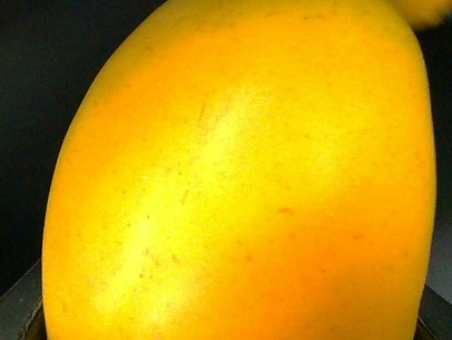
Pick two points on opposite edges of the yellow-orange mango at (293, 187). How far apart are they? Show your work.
Physical size ≈ 6.1 cm
Edge pixels: (50, 187), (435, 187)
Size in pixels = 435 − 50 = 385 px
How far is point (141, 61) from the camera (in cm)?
6.7
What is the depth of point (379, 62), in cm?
6.3
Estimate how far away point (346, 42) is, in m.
0.062
